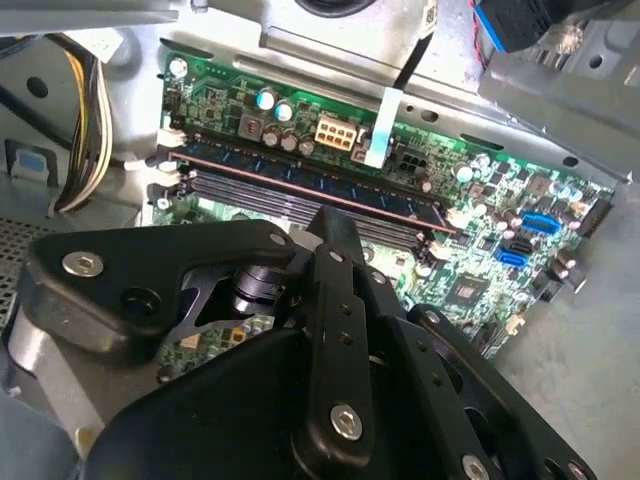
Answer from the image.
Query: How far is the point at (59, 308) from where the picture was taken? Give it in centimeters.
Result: Roughly 6.4 centimeters.
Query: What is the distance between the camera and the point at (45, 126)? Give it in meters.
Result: Roughly 0.207 meters.
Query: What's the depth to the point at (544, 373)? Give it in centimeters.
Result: Roughly 23.7 centimeters.
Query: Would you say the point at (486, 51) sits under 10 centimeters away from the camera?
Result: No.
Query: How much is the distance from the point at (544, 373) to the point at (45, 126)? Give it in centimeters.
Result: Roughly 31.7 centimeters.
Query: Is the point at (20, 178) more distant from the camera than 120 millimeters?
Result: Yes.
